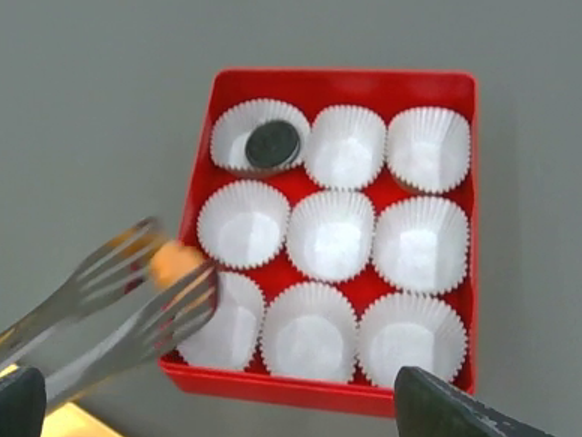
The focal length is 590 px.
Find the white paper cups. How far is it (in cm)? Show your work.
Pixel: (332, 235)
Edge pixels: (326, 279), (333, 191)
Size in the image = √((333 - 326)² + (279 - 191)²) = 88 px
True size ≈ 6.8 cm
Depth = focal length × true size / size in the image = 590 × 6.8 / 88 = 45.6 cm
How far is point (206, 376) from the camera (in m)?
0.38
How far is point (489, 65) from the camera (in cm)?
50.3
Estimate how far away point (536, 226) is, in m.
0.44
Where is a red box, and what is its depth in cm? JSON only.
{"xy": [347, 80], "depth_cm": 46.4}
